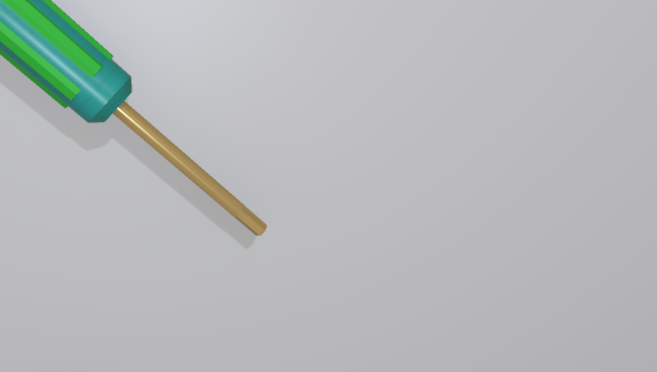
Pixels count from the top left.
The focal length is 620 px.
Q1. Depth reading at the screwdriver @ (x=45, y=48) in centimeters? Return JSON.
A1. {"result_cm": 15.8}

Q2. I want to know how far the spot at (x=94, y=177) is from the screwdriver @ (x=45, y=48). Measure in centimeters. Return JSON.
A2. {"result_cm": 4.5}

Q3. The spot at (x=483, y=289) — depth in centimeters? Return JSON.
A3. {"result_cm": 22.5}

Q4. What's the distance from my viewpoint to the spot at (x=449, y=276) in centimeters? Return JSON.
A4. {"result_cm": 22.1}

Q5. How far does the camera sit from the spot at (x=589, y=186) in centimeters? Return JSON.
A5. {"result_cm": 21.9}

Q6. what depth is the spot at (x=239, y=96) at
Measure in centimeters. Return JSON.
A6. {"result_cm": 18.9}

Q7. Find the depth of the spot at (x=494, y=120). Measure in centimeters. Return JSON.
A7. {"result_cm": 20.6}

